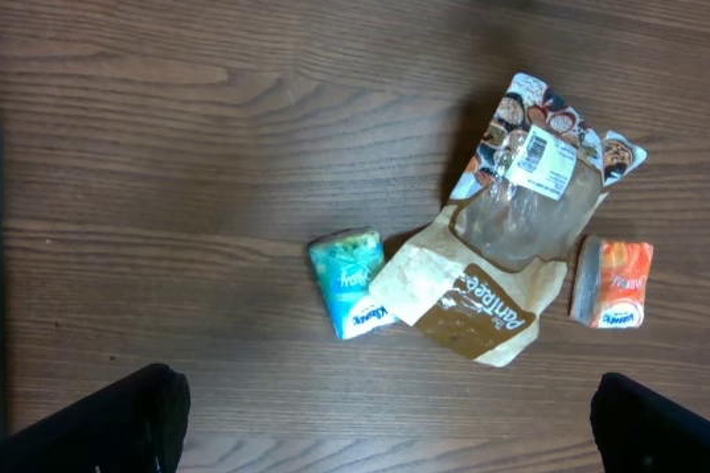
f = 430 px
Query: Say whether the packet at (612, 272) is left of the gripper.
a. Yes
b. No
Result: b
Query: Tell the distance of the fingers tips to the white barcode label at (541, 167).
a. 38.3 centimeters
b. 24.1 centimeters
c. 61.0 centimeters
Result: b
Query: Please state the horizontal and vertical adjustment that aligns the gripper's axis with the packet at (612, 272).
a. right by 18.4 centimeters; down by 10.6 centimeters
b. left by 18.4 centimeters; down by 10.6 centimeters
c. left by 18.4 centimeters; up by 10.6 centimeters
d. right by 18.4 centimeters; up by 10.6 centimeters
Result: a
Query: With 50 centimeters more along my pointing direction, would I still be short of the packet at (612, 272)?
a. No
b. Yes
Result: a
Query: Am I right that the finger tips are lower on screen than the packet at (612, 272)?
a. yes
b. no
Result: a
